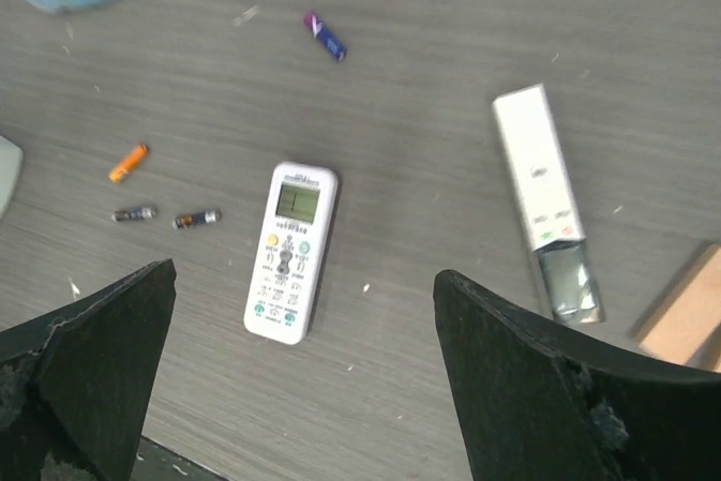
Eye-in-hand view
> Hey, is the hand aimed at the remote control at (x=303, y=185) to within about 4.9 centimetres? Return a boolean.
False
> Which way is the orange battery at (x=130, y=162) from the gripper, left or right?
Left.
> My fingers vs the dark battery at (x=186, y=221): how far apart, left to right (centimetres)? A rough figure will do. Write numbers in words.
Ten centimetres to the left.
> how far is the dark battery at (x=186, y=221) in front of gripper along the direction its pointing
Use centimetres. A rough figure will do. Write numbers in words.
Seventeen centimetres.
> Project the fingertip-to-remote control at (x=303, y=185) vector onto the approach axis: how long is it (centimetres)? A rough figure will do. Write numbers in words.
Sixteen centimetres.
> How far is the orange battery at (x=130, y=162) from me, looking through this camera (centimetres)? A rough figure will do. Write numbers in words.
Forty centimetres.
